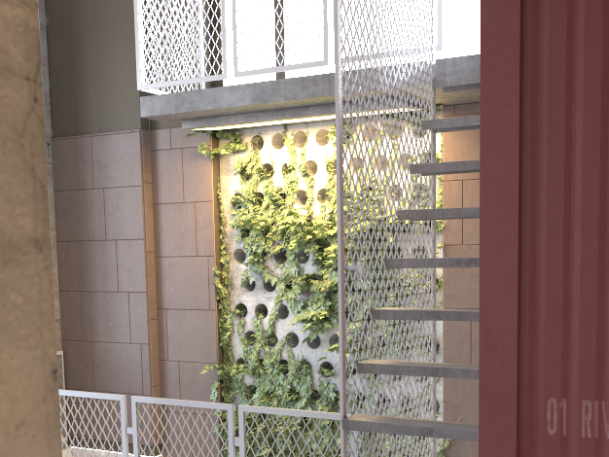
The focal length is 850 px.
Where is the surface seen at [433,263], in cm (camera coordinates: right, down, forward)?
(75, 21, 496)

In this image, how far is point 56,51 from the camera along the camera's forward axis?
8903 millimetres

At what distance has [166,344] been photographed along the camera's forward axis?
8.30m

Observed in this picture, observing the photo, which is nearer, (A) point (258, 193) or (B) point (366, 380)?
(B) point (366, 380)

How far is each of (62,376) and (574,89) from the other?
6813mm

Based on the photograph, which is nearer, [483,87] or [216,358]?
[483,87]

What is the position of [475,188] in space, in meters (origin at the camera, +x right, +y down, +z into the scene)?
(1.32, -0.31, 6.66)

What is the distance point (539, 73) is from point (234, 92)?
12.4 feet

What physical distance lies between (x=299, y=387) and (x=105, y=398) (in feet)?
7.27

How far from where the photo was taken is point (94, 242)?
862 centimetres

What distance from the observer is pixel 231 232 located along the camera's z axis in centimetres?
808

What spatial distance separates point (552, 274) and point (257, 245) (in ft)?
15.7

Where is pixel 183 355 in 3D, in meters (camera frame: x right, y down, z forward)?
(-1.16, 1.22, 8.20)

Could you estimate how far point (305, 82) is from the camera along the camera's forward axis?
652cm

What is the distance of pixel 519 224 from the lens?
3.37 meters

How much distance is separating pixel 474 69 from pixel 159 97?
2699 millimetres

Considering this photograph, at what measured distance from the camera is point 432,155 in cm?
580

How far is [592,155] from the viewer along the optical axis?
3246mm

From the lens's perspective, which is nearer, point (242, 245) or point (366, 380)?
point (366, 380)

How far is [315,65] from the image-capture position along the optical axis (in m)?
6.47

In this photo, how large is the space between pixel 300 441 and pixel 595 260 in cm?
489

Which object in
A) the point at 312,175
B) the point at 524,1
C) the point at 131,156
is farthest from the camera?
the point at 131,156

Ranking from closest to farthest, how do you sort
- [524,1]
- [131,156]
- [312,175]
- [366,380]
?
[524,1] < [366,380] < [312,175] < [131,156]
